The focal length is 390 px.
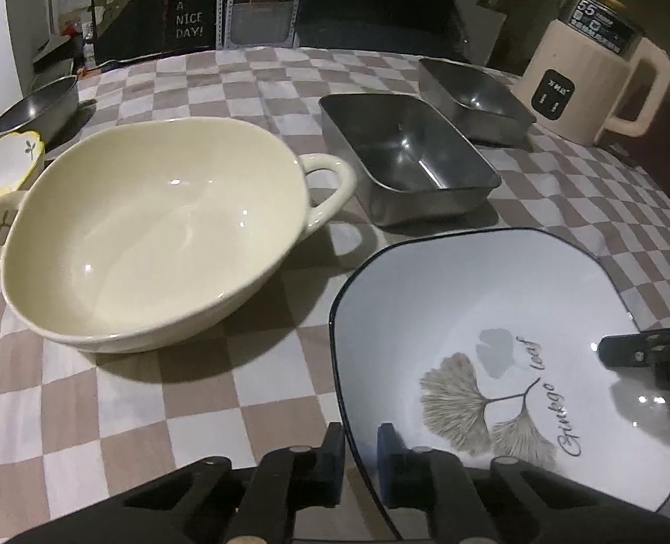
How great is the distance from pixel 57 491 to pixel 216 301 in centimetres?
12.7

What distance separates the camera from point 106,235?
23.0cm

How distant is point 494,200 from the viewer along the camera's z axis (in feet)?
1.03

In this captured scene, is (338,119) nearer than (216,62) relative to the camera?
Yes

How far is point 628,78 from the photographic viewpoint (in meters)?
0.36

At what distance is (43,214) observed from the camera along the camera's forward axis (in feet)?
0.63

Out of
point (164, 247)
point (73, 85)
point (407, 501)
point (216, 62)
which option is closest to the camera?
point (407, 501)

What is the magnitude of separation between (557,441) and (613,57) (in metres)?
0.47

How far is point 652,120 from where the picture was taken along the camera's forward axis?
0.37 metres

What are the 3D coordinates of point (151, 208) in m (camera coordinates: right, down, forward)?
(-0.124, -0.048, 0.246)

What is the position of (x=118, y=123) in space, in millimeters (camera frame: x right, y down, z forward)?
(-212, -155, 327)

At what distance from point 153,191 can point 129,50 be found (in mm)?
1866

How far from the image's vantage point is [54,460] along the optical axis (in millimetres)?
142

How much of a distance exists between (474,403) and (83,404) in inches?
8.01

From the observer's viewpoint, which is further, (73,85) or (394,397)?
(73,85)

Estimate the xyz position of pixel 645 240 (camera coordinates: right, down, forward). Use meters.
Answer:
(0.343, -0.054, 0.340)

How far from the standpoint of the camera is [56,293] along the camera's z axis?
0.611 feet

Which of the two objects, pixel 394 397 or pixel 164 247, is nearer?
pixel 394 397

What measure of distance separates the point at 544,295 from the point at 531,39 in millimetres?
3030

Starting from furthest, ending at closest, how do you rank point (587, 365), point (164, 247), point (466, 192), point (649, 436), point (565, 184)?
point (565, 184) → point (466, 192) → point (164, 247) → point (587, 365) → point (649, 436)

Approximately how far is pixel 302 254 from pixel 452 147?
158mm

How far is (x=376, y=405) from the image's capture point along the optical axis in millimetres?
168

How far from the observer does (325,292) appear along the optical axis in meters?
0.23
